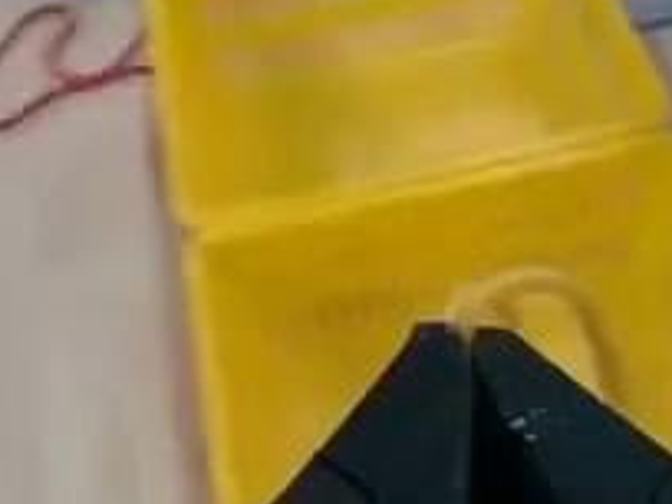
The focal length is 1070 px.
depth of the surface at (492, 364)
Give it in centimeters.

around 9.6 centimeters

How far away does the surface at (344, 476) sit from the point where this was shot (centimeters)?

around 7.4 centimeters

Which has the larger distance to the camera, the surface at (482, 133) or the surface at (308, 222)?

the surface at (482, 133)

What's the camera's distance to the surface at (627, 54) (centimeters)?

around 33.4 centimeters

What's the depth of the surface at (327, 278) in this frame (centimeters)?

around 33.0 centimeters

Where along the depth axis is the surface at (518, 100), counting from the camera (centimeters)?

around 39.8 centimeters

